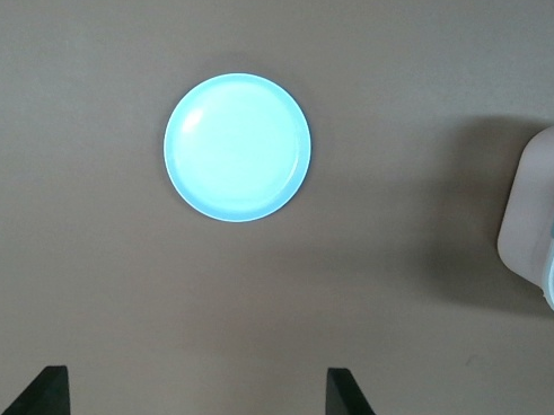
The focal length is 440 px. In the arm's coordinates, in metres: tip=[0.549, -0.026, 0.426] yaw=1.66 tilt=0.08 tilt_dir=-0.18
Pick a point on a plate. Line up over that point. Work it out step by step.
Plate: at (237, 142)
Where the gripper would land: (223, 223)
Error right in the image ≈ 0.020 m
Error up in the image ≈ 0.103 m
Image right, in the arm's axes = (cos(yaw), sin(yaw)) = (cos(1.66), sin(1.66)) = (-0.089, 0.996)
Image up, in the arm's axes = (-sin(yaw), cos(yaw)) = (-0.996, -0.089)
Move = error right × image right + error up × image up = 0.020 × (-0.089, 0.996) + 0.103 × (-0.996, -0.089) = (-0.104, 0.011) m
Goal = tip + move = (0.549, -0.026) + (-0.104, 0.011) = (0.445, -0.015) m
Length of the move = √((-0.104)² + 0.011²) = 0.105 m
Lined up before moving (within 0.02 m)? 0.105 ≥ 0.02, so no
